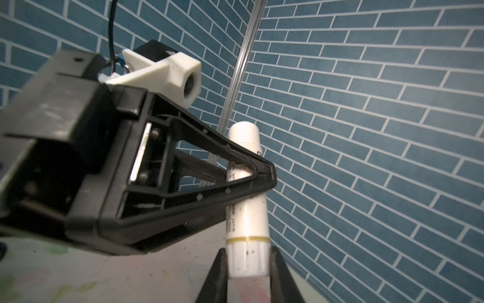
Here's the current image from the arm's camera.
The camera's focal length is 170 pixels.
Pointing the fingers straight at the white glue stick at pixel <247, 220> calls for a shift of 0.1 inches to the right and 0.8 inches up.
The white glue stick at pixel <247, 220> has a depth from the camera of 3.5 inches.
